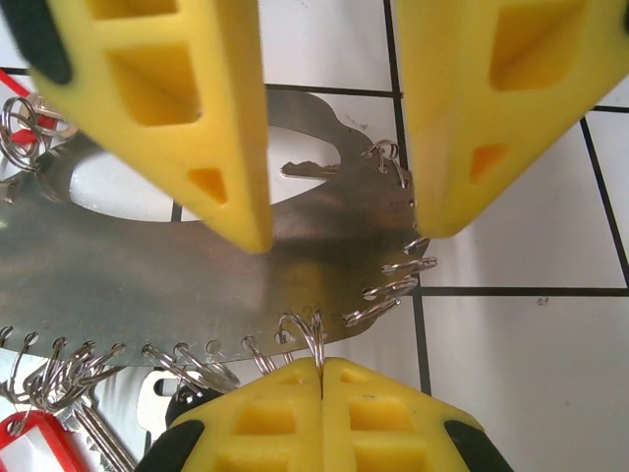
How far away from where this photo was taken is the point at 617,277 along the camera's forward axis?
17.3 centimetres

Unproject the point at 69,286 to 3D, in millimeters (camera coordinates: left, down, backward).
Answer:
(92, 17, -144)

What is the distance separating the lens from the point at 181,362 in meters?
0.14

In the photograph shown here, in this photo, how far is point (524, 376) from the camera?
0.15 metres

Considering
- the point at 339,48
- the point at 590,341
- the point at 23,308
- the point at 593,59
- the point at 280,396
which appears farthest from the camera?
the point at 339,48

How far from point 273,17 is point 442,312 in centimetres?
17.0

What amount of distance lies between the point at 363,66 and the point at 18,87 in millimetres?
160

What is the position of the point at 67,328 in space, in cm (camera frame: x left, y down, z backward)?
(8.9, 3.2, -13.8)

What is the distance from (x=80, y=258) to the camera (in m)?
0.15

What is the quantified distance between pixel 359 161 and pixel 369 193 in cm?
1.6

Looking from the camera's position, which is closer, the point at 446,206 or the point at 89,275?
the point at 446,206

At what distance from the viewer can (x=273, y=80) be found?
0.620ft

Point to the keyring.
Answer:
(198, 266)

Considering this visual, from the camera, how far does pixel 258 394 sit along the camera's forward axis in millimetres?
73

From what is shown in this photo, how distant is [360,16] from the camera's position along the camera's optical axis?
0.686 feet

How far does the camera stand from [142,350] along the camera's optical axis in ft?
0.45

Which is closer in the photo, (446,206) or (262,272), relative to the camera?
(446,206)

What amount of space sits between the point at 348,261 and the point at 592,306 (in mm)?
109
